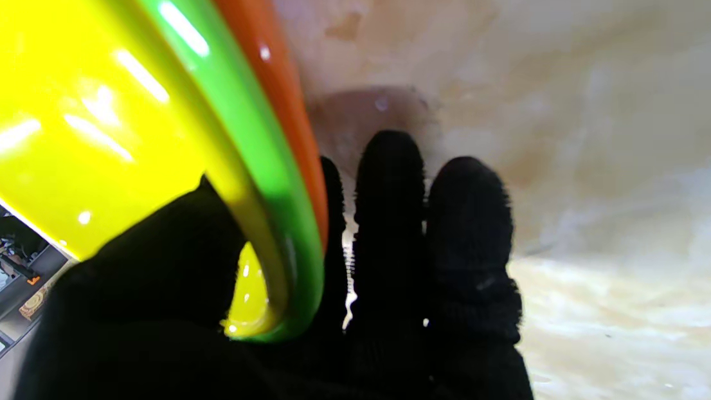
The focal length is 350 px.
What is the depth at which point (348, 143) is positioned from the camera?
0.126 m

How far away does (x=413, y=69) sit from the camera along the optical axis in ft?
0.319

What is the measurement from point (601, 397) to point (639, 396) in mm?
17

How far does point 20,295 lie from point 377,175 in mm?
1114

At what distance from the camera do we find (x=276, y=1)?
0.330 ft

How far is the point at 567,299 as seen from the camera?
13.3cm

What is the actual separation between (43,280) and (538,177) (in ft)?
3.720

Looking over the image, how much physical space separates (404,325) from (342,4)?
8.4cm

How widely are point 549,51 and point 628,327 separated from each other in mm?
105

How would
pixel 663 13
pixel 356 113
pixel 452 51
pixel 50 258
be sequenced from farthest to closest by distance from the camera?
1. pixel 50 258
2. pixel 356 113
3. pixel 452 51
4. pixel 663 13

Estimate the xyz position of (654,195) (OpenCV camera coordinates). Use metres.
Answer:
(0.074, -0.001, 0.094)

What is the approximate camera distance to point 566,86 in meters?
0.085

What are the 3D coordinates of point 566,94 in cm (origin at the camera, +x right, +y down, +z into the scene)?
(4.9, -2.4, 8.6)

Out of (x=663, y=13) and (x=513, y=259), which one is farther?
(x=513, y=259)

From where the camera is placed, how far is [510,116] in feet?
0.313

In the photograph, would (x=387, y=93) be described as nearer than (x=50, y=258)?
Yes

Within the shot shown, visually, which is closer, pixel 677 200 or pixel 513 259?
pixel 677 200

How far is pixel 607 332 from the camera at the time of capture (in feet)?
0.443

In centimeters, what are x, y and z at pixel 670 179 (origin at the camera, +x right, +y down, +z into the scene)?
(7.5, -0.5, 8.9)

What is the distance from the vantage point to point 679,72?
75 mm

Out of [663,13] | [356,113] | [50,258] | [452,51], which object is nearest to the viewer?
[663,13]

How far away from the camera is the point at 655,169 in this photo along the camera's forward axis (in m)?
0.089
